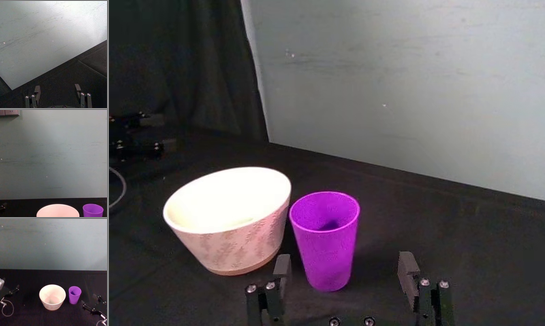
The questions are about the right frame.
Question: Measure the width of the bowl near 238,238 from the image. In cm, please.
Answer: 11.4cm

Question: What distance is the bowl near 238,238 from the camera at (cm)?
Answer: 24.2cm

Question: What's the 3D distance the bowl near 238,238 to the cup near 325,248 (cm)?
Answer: 8.0cm

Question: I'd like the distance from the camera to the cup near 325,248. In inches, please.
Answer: 9.0in

